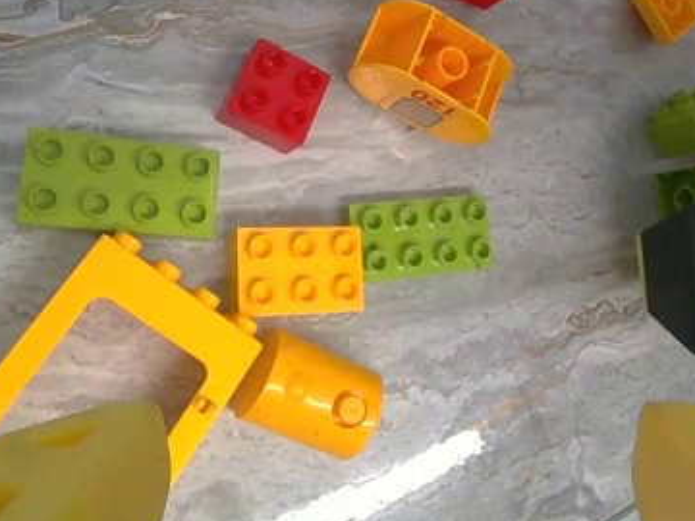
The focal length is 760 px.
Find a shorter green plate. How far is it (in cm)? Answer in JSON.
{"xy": [423, 236], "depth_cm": 31.0}
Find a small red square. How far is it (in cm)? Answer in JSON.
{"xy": [273, 95], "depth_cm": 28.4}
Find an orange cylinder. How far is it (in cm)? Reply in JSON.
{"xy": [311, 394], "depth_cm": 25.8}
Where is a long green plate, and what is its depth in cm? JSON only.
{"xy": [120, 182], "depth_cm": 25.4}
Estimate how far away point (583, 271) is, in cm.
35.3
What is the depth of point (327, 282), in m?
0.279
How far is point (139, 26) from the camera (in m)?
0.285
